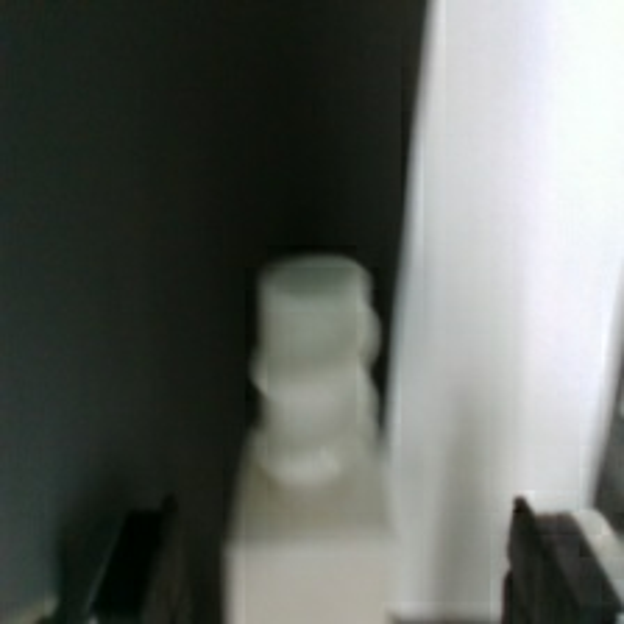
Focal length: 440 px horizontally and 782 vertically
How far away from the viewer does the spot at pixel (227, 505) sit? Around 3.8 in.
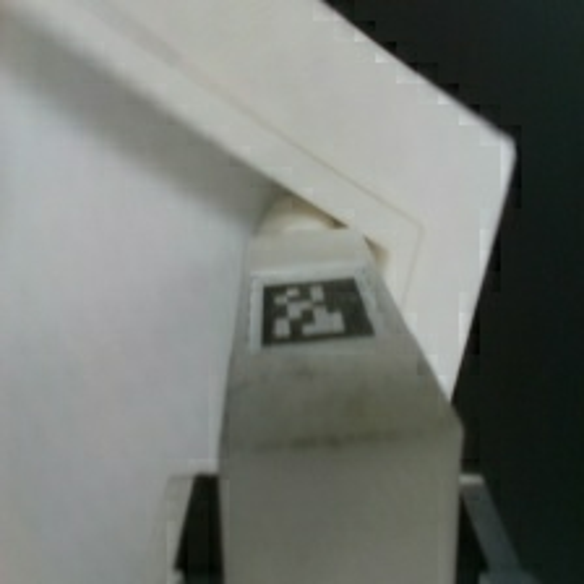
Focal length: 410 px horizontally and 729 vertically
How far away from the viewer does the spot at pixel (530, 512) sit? Around 6.6 in.
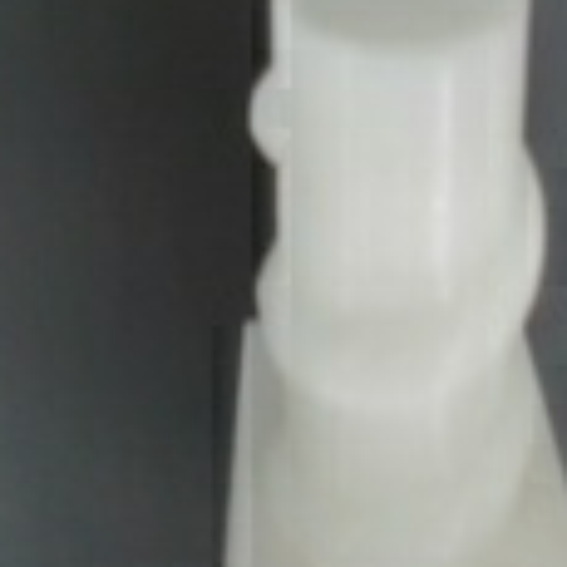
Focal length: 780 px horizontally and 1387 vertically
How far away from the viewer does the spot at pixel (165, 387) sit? Around 5.5 in.
